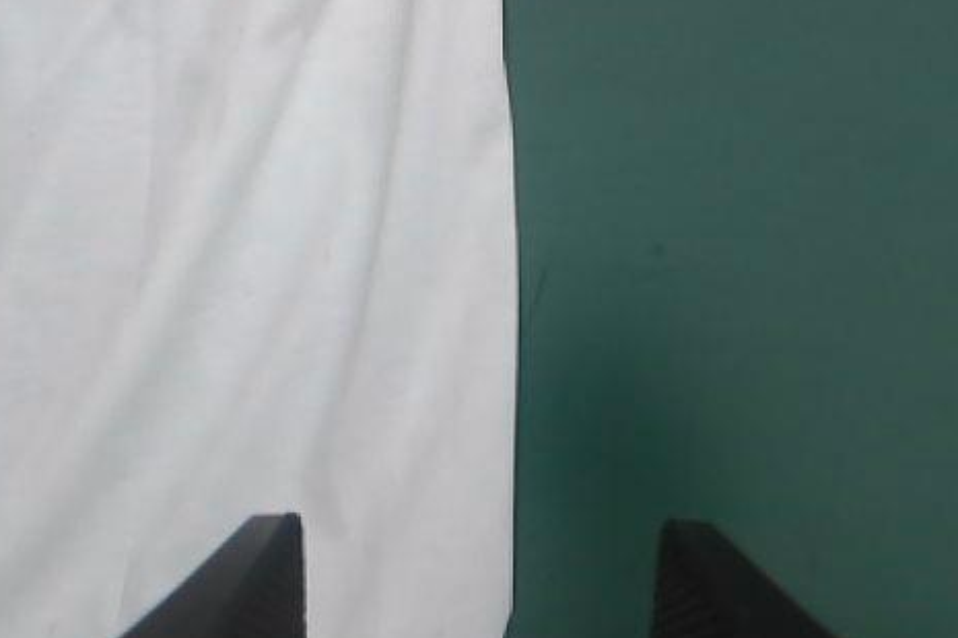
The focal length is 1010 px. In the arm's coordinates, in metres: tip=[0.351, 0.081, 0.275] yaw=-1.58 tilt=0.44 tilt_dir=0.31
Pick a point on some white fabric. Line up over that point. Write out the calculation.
White fabric: at (165, 227)
Where the gripper would land: (561, 465)
Gap right in the picture: about -0.126 m
Gap up in the picture: about 0.072 m
Picture right, in the arm's axes = (cos(yaw), sin(yaw)) = (cos(-1.58), sin(-1.58)) = (-0.009, -1.000)
Picture up, in the arm's axes = (-sin(yaw), cos(yaw)) = (1.000, -0.009)
Move = gap right * picture right + gap up * picture up = -0.126 * (-0.009, -1.000) + 0.072 * (1.000, -0.009) = (0.073, 0.125) m
Target = tip + move = (0.351, 0.081) + (0.073, 0.125) = (0.424, 0.206) m
Length of the move = sqrt(0.073^2 + 0.125^2) = 0.145 m
Lined up before the move (within 0.02 m)? 0.145 >= 0.02, so no
